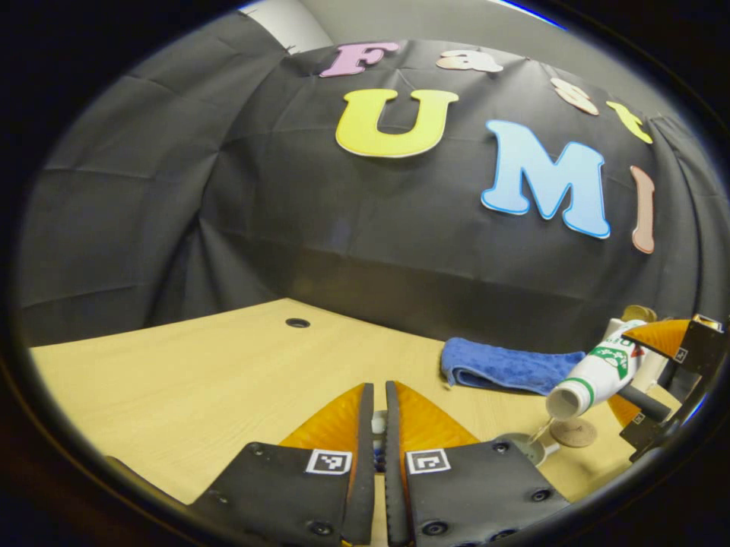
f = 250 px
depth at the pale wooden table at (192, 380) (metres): 0.24
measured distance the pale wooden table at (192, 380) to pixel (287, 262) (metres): 0.56
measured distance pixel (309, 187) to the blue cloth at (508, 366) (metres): 0.75
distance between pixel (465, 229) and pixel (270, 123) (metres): 0.79
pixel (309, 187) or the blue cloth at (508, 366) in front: blue cloth at (508, 366)
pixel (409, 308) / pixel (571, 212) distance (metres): 0.57
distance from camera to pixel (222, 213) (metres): 0.74
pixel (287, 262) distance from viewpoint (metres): 0.76
